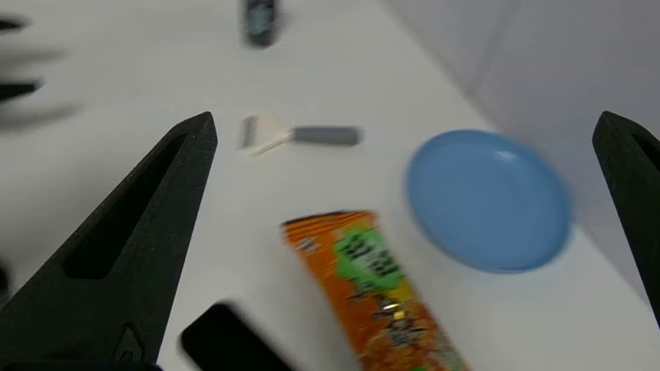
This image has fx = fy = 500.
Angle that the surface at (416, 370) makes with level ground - 9°
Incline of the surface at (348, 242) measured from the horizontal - 12°
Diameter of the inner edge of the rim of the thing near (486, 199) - 18.4 cm
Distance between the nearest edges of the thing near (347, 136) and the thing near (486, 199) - 6.9 cm
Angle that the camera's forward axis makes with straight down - 37°
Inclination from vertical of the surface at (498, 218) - 88°
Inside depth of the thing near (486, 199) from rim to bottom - 1.7 cm
